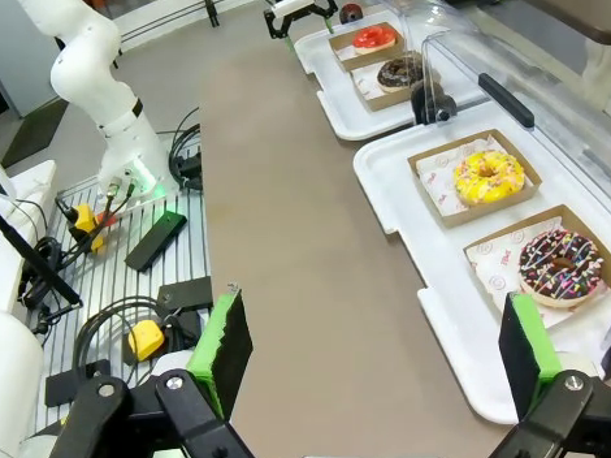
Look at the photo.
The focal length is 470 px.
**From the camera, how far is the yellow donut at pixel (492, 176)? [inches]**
about 23.4 inches

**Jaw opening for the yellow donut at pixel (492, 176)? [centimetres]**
about 9.1 centimetres

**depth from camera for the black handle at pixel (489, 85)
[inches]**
about 18.0 inches

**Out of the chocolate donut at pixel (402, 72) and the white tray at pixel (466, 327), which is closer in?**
the white tray

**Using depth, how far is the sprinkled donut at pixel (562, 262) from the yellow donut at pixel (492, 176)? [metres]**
about 0.165 metres

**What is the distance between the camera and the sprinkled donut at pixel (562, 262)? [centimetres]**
about 46.2 centimetres

